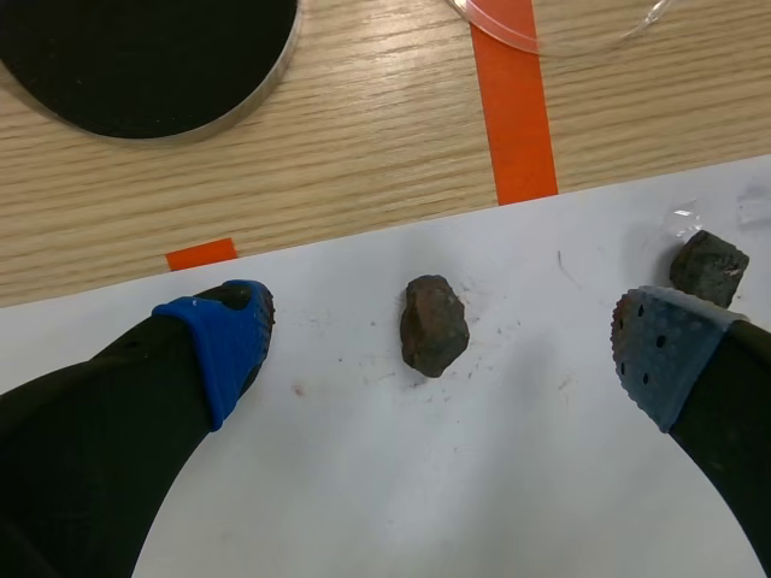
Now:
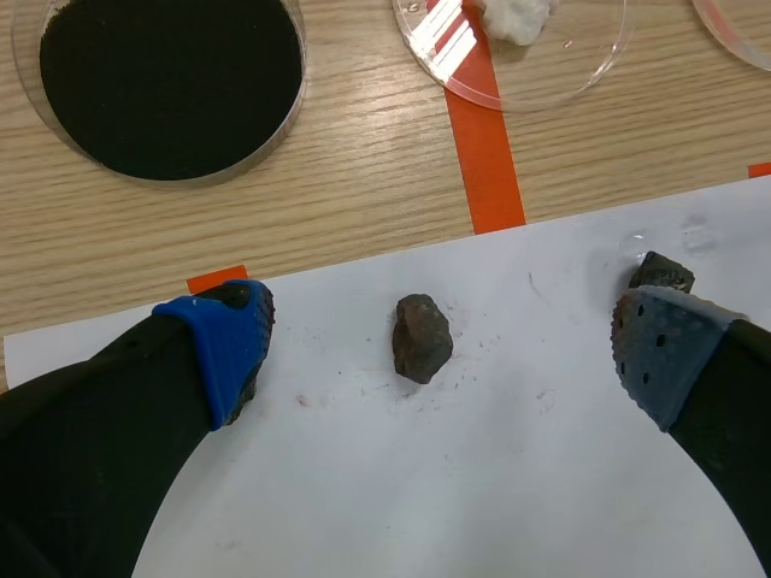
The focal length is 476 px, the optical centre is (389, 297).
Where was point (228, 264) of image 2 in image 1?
[212, 237]
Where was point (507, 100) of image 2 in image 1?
[545, 41]
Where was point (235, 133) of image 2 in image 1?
[216, 79]
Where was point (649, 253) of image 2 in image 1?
[701, 233]
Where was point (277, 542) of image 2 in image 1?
[273, 534]
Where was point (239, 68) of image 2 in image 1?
out of view
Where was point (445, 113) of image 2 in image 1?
[470, 57]
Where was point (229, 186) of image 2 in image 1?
[212, 143]
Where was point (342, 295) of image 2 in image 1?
[344, 274]
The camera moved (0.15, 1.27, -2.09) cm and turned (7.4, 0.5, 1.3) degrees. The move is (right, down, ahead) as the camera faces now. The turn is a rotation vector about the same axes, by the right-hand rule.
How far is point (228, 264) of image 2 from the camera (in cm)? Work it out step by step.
In image 1: (212, 237)
Lens distortion: small
Corrected for the turn = (212, 237) rotated by (-7.4, -0.5, -1.3) degrees = (208, 303)
Shift in y = 303 - 264 = 39 px
Pixels from centre = 303 - 297 = 6 px
Depth = (focal length * move down - pixels from centre * move ahead) / shift = (476 * 1.27 - 6 * (-2.09)) / 39 = (604.52 - (-12.54)) / 39 = 617.06 / 39 = 15.8 cm
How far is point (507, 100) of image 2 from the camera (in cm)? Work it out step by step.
In image 1: (545, 41)
Lens distortion: small
Corrected for the turn = (545, 41) rotated by (-7.4, -0.5, -1.3) degrees = (527, 113)
Shift in x = 527 - 507 = 20 px
Pixels from centre = 527 - 389 = 138 px
Depth = (focal length * move right - pixels from centre * move ahead) / shift = (476 * 0.15 - 138 * (-2.09)) / 20 = (71.4 - (-288.42)) / 20 = 359.82 / 20 = 18.0 cm
